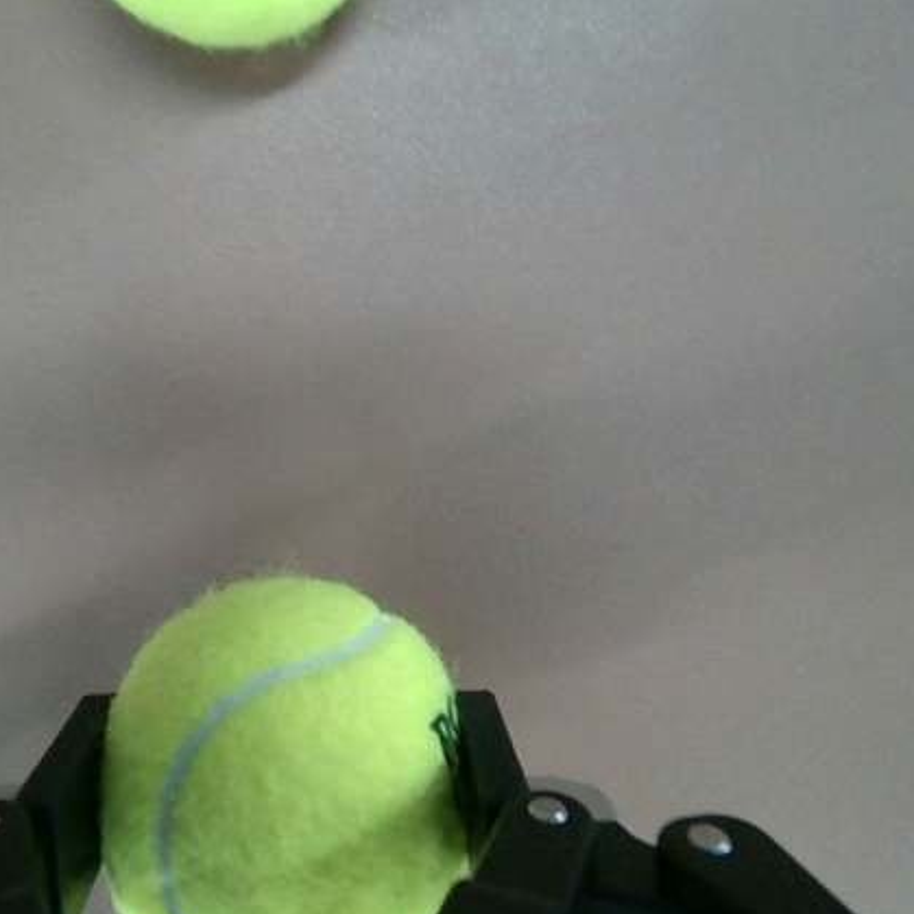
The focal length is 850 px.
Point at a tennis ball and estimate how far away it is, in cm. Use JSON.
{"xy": [282, 755], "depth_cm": 12.3}
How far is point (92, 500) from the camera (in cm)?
21.6
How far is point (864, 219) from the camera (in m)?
0.20
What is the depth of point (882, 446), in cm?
21.3
